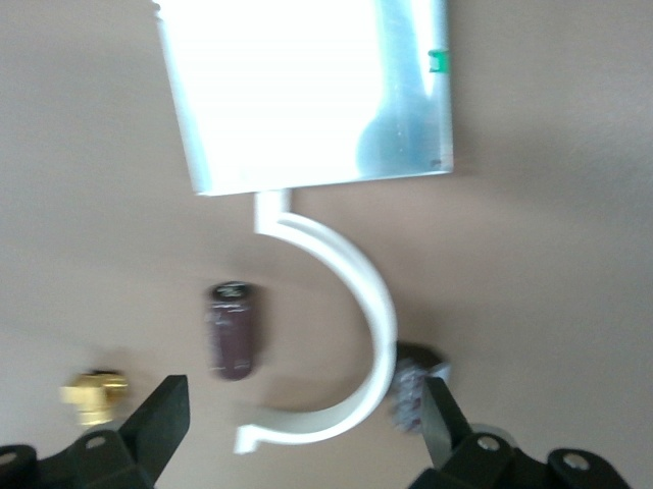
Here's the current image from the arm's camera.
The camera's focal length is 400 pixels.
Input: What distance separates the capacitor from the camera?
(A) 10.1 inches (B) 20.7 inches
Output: (A) 10.1 inches
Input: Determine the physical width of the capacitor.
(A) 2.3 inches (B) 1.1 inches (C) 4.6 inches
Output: (B) 1.1 inches
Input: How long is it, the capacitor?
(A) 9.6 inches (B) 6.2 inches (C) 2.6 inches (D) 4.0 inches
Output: (C) 2.6 inches
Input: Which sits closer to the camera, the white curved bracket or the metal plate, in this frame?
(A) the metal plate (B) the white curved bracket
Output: (A) the metal plate
